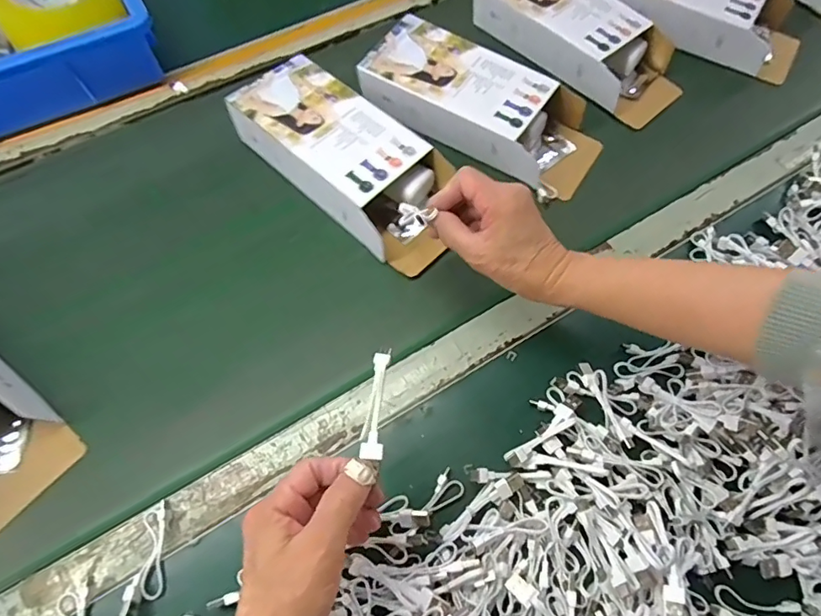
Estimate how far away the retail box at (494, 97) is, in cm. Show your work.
Opposite edges: (376, 46), (591, 167)
Real span ~ 26.4 cm
Span in the image = sqrt((591 - 376)**2 + (167 - 46)**2) = 247 px
Focal length ~ 500 px
Distance = focal length * real span / span in the image = 500 * 26.4 / 247 = 53.4 cm
